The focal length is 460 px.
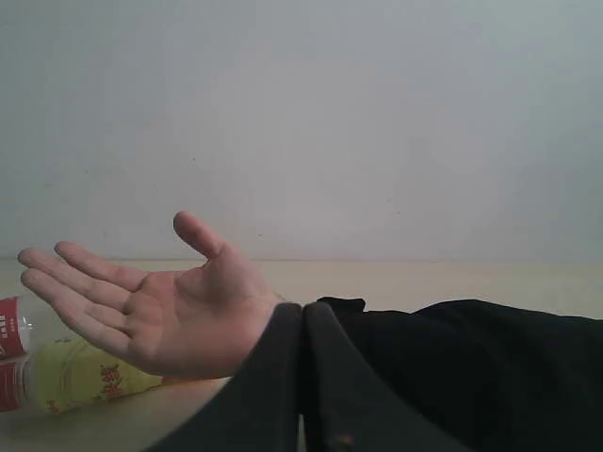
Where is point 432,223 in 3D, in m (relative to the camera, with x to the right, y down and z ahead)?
(0.199, 0.023, 0.696)

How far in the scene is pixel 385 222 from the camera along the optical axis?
701mm

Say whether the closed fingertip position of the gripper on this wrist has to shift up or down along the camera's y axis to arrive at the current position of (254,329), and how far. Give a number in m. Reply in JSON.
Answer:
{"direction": "down", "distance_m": 0.037}

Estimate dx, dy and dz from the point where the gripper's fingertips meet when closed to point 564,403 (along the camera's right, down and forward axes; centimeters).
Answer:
(12.0, 5.6, 9.5)

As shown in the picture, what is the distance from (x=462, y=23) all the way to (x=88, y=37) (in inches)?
19.47

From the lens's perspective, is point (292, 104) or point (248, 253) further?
point (248, 253)

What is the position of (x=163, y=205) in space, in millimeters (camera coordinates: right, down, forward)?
(-211, -4, 717)

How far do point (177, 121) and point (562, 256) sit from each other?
1.973 feet

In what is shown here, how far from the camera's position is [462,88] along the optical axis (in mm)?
624

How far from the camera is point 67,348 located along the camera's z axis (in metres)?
0.417

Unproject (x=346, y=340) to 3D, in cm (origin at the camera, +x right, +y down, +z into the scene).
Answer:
(0.9, 2.7, 9.5)

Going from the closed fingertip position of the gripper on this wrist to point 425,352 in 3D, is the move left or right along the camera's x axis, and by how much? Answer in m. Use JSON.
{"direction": "right", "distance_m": 0.063}

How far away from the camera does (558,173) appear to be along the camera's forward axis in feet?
2.153

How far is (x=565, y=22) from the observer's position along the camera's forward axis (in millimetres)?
588

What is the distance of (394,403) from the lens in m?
0.074

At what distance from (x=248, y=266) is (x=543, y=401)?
6.74 inches

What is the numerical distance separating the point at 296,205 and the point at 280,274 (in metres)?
0.106

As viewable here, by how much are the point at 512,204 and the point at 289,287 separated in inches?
13.49

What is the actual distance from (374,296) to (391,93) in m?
0.274

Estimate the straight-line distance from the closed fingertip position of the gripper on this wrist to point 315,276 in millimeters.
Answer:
551

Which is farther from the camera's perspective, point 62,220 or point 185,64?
point 62,220

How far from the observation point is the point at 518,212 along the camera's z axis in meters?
0.679

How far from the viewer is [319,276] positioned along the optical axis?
0.666 metres

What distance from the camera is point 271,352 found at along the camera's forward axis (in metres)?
0.089
